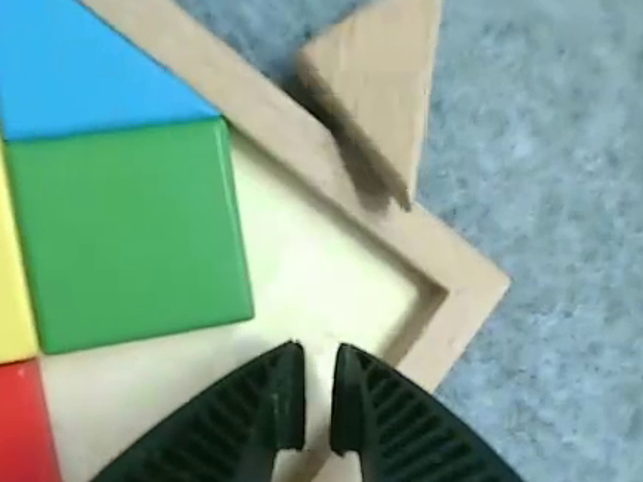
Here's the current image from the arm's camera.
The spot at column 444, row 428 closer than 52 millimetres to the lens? Nope
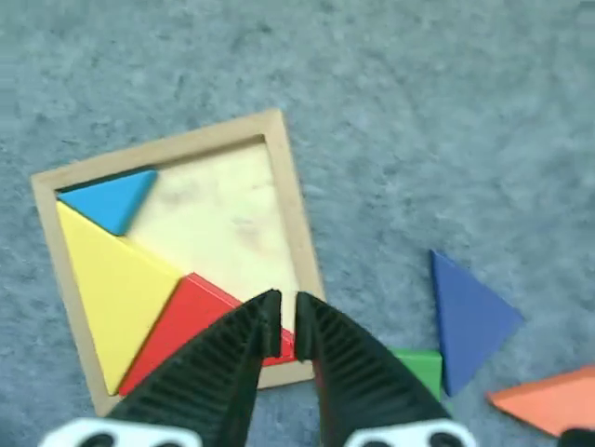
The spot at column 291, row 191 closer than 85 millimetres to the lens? Nope
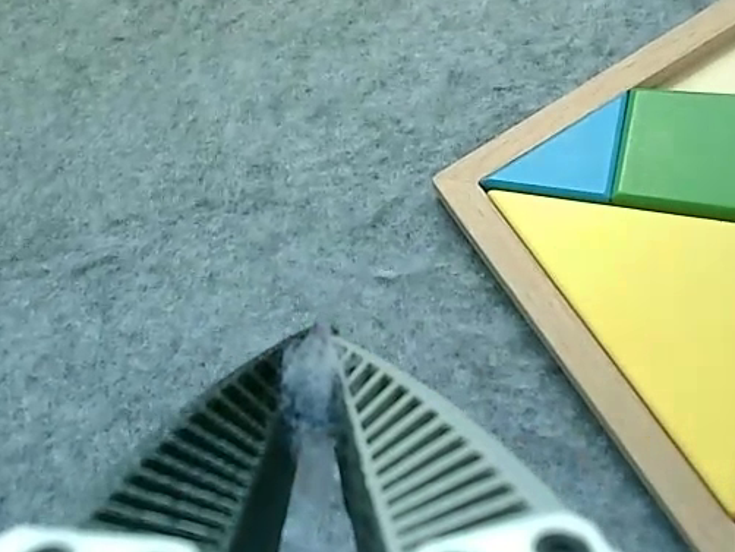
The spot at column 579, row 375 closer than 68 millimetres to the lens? Nope
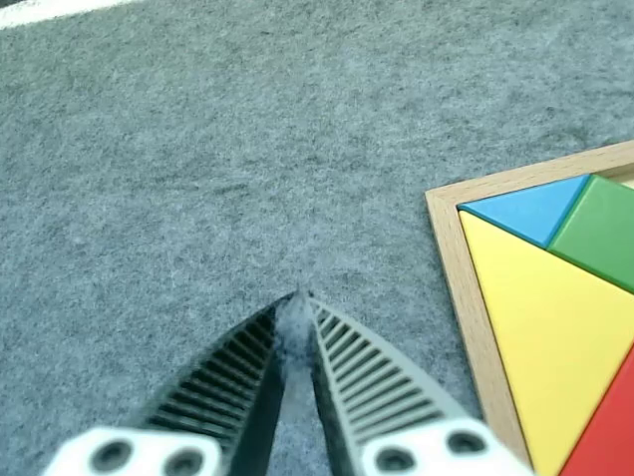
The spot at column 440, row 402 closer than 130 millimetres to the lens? Yep
